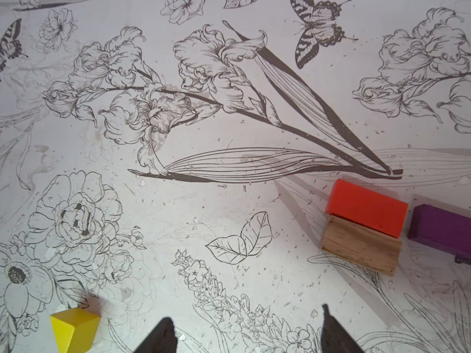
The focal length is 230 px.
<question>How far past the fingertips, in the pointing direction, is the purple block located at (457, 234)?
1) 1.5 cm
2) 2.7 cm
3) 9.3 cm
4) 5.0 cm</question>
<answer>3)</answer>
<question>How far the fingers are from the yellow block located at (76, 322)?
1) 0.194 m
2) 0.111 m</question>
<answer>1)</answer>
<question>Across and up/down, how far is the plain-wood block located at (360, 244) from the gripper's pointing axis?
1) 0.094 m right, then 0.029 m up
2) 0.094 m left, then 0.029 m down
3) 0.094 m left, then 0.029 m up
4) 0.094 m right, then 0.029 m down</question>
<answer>4)</answer>
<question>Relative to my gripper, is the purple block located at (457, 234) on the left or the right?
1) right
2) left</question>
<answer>1)</answer>
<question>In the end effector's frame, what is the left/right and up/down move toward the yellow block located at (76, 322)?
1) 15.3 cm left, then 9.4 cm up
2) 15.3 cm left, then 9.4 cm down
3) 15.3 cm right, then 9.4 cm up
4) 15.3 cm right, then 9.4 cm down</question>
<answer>2)</answer>
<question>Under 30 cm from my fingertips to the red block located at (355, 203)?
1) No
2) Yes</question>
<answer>2)</answer>
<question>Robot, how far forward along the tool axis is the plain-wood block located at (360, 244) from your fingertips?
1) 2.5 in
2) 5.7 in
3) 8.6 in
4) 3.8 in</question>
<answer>4)</answer>
